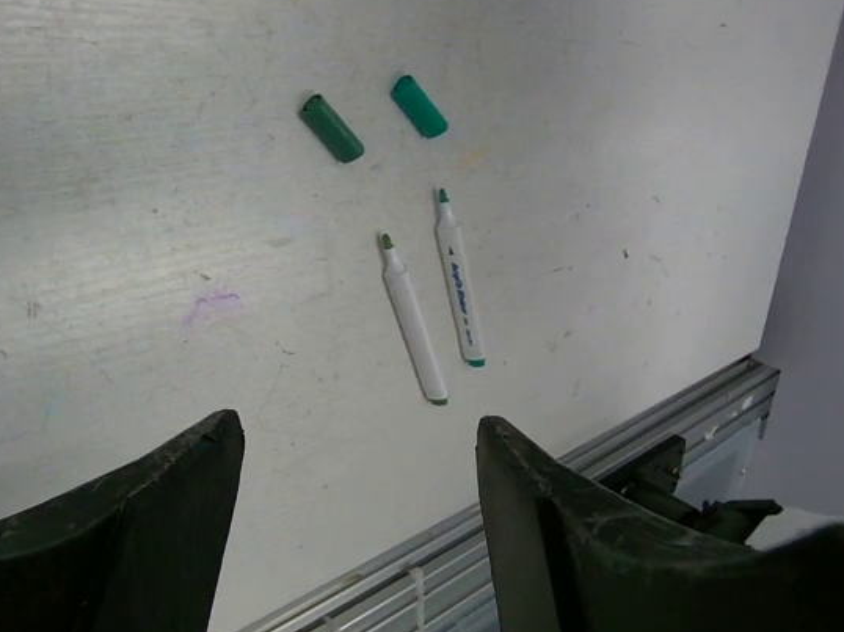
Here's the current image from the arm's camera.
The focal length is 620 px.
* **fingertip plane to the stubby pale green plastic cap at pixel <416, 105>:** 18.9cm.
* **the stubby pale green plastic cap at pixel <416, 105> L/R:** Right.
